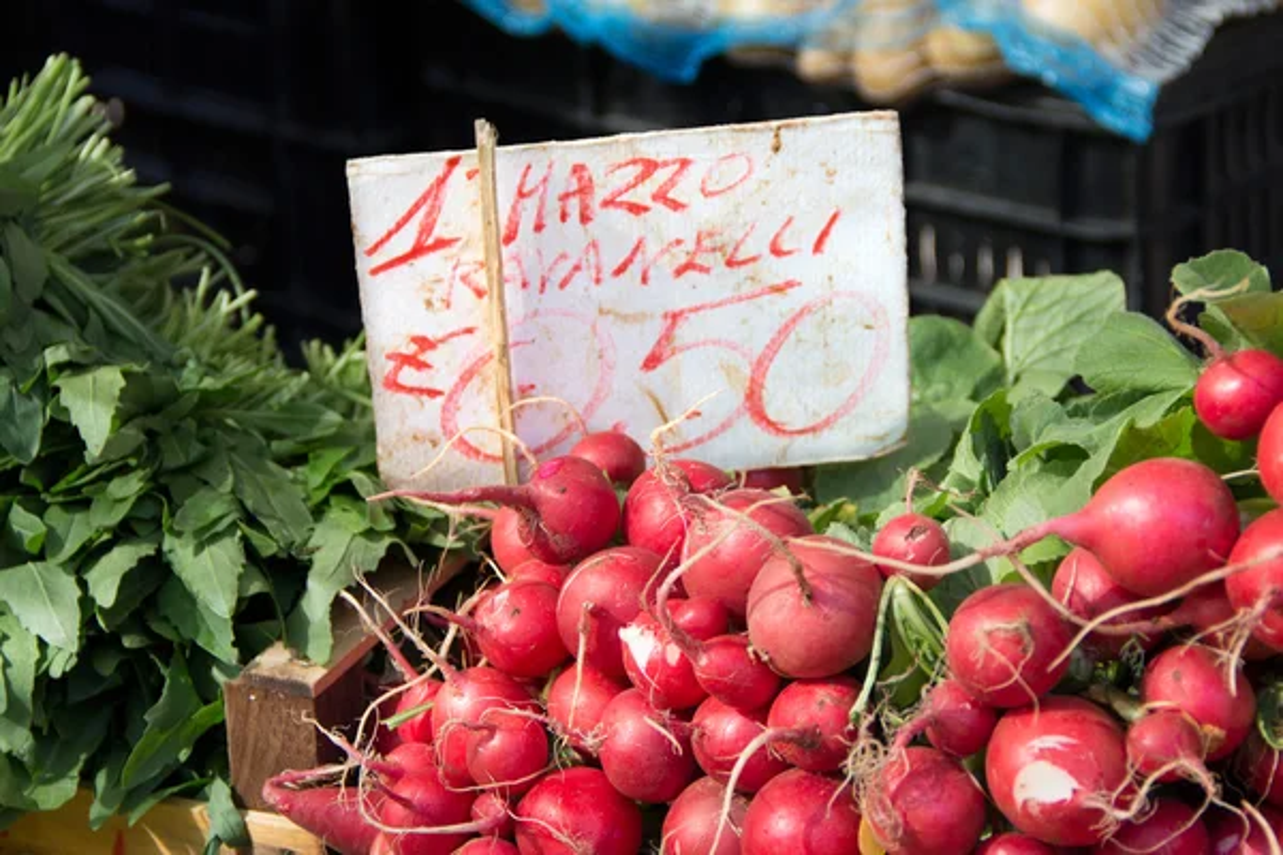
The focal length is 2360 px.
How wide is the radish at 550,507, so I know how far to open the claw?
I'd estimate 35 mm.
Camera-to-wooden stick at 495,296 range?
I'd estimate 894 mm.
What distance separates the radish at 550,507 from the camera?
The radish at 550,507 sits about 821 mm away.
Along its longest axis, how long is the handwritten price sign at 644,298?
Probably 208 mm.
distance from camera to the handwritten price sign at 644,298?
911 mm.
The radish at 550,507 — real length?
I make the radish at 550,507 about 85 mm.
